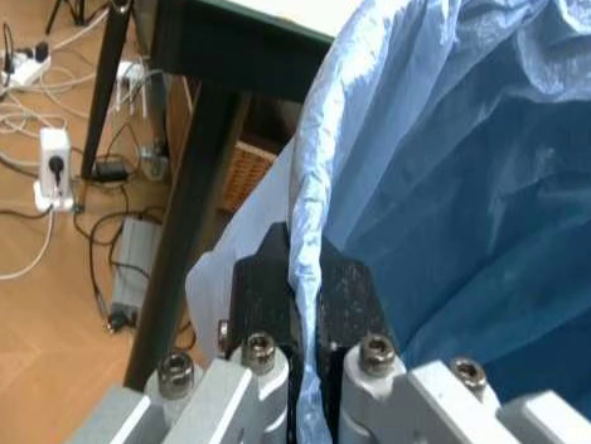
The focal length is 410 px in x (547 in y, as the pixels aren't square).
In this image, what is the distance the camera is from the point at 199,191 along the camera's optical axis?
384mm

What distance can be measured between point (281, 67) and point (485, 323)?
180 mm

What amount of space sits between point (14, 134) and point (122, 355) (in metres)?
0.703

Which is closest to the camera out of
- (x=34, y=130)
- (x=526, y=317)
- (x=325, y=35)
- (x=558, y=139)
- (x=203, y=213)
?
(x=558, y=139)

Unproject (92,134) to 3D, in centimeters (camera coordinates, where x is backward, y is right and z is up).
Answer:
(-101.2, -51.9, 16.9)

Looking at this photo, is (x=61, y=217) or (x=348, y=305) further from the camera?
(x=61, y=217)

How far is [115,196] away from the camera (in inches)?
48.42

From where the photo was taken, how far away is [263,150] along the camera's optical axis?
3.748 ft

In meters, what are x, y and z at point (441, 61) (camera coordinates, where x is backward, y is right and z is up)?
(-0.147, 0.050, 0.041)

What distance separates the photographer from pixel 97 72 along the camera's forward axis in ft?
3.093

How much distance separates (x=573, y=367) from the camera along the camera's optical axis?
219 mm

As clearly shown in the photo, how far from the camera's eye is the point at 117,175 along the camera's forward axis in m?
1.273

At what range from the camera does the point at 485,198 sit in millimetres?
205

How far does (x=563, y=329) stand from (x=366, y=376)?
0.185 m

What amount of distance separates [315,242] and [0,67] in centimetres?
168.4

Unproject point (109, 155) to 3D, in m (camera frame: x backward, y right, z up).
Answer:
(-1.328, -0.625, 0.167)

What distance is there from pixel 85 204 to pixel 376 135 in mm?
1188

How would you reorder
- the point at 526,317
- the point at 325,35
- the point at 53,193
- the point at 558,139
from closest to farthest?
the point at 558,139, the point at 526,317, the point at 325,35, the point at 53,193

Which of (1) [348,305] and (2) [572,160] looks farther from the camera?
(2) [572,160]

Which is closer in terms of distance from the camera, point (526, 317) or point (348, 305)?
point (348, 305)

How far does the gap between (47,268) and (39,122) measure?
1.643ft

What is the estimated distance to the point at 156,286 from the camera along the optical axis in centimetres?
42.1

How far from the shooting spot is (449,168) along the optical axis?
0.196m
